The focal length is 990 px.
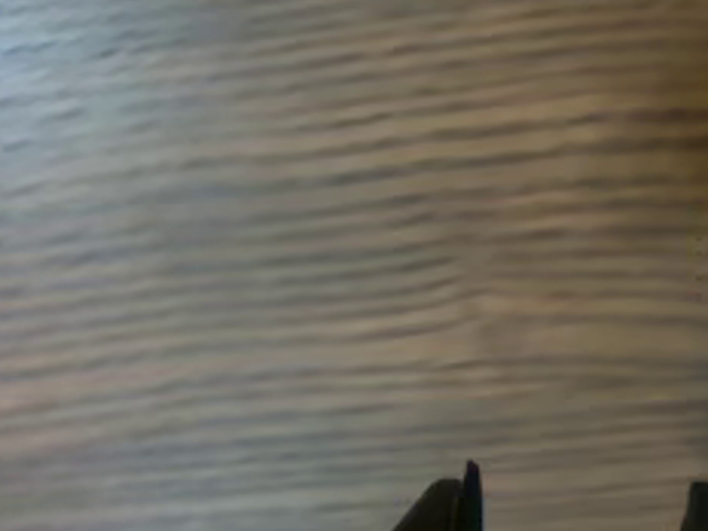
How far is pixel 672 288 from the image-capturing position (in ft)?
0.396

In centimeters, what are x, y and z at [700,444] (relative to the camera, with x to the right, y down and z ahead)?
(4.5, 2.4, 12.6)

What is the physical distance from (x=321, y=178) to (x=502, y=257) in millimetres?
25

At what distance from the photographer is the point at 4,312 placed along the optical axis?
14.5 centimetres

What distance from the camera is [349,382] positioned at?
0.444 feet

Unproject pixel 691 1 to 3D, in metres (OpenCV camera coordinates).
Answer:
(0.039, -0.031, 0.110)

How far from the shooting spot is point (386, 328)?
5.19 inches

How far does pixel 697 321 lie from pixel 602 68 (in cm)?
3.5

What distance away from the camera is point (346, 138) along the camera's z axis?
125 mm

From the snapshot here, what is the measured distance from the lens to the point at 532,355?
12.8 centimetres

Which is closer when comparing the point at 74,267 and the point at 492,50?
the point at 492,50

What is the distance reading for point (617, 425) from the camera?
0.128m

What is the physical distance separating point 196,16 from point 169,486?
0.064 meters

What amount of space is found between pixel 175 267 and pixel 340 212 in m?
0.023

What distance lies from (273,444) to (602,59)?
6.8 centimetres

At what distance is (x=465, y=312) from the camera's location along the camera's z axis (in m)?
0.128

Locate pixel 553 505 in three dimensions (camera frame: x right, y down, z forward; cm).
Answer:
(2.7, 3.2, 13.4)

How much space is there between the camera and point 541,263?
124 millimetres
